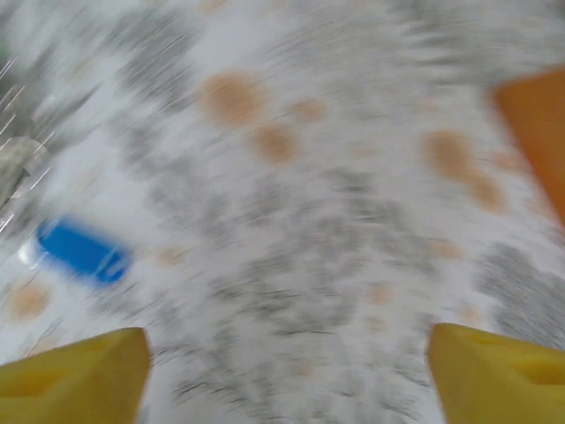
[INFO] farther one between point <118, 180> and point <494, 179>: Point <494, 179>
[INFO] farther one between point <261, 125> and point <98, 383>: Point <261, 125>
[INFO] lens-to-point <339, 64> distance: 26.5 cm
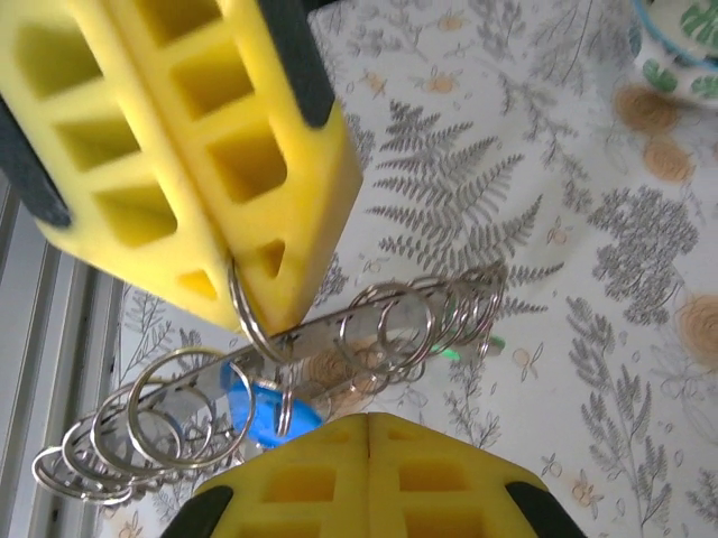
[INFO] farther one between point <162, 493> and point <166, 135>: Point <162, 493>
[INFO] farther one between point <524, 483> and point <415, 189>: Point <415, 189>
[INFO] lens-to-point <588, 337> distance: 22.2 cm
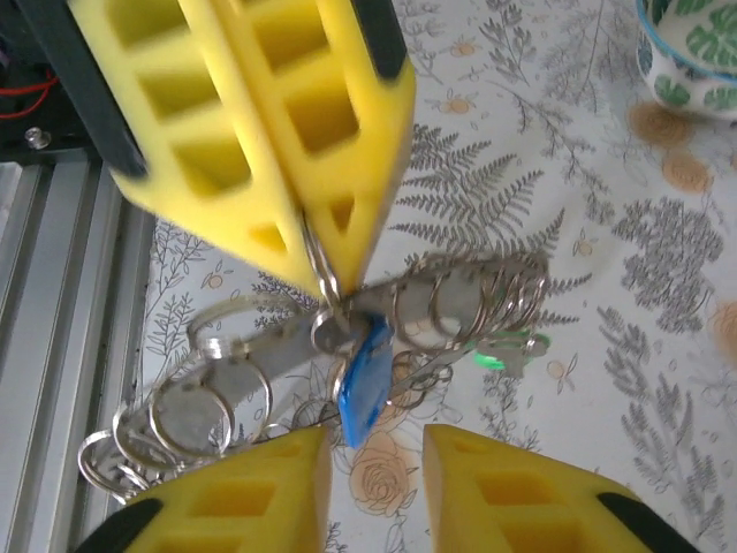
[INFO] farther one between point <206, 53> and point <48, 391>: Point <48, 391>
[INFO] farther one between point <612, 67> and point <701, 509>: Point <612, 67>
[INFO] lens-to-point <537, 232> distance: 25.3 cm
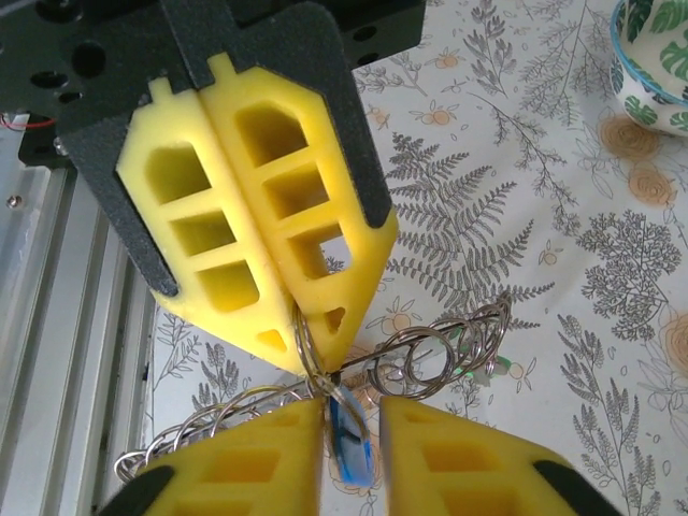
[INFO] farther one between point <514, 299> and point <289, 278>: Point <514, 299>
[INFO] farther one between point <392, 184> and point <615, 385>: Point <392, 184>
[INFO] lens-to-point <563, 171> distance: 27.9 cm
